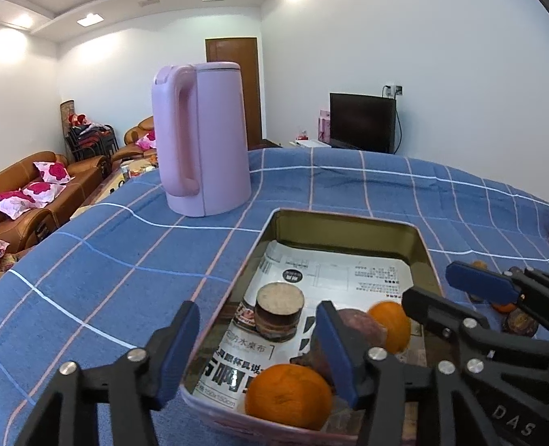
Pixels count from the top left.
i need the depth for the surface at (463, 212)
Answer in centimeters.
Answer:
around 34.4 centimeters
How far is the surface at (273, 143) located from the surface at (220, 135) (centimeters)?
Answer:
around 392.2 centimeters
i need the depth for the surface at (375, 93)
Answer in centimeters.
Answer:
around 163.9 centimeters
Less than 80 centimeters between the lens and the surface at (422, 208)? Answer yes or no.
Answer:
yes
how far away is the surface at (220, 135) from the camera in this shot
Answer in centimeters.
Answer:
around 30.6 centimeters
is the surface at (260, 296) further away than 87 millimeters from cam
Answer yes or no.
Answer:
yes
